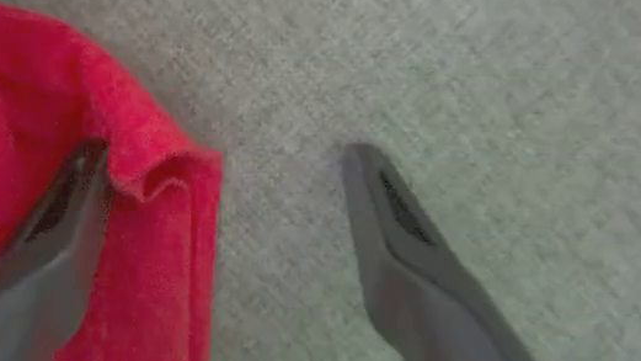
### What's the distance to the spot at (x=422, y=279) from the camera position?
80mm

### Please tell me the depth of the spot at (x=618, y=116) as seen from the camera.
114mm

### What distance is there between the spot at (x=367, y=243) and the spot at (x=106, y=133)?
42mm

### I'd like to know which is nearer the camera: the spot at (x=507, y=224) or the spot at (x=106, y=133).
the spot at (x=106, y=133)

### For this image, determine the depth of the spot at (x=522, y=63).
107mm

